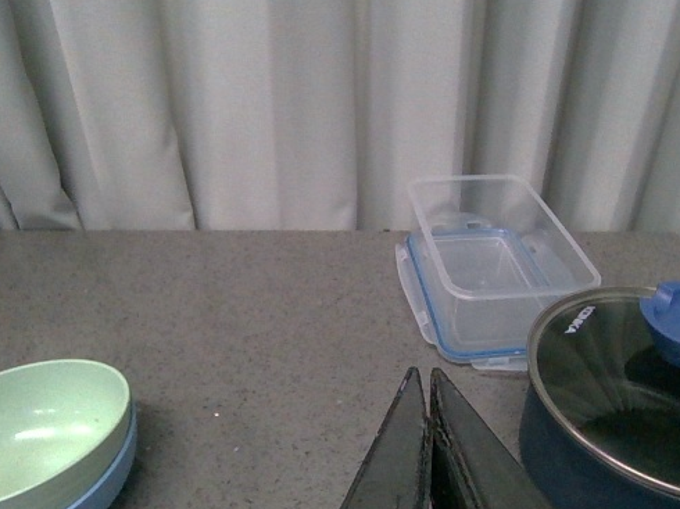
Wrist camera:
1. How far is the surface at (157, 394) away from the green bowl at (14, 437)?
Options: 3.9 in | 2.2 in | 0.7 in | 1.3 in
3.9 in
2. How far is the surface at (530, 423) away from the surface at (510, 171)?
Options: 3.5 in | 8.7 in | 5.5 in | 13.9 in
13.9 in
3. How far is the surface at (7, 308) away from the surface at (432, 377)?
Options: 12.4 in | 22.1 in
22.1 in
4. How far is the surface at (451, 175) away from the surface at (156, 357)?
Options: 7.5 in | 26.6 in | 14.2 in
14.2 in
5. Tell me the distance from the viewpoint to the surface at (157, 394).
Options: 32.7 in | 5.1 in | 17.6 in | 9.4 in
17.6 in
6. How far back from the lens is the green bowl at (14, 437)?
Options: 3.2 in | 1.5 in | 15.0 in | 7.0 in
15.0 in
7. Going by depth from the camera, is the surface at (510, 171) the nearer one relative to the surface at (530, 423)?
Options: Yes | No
No
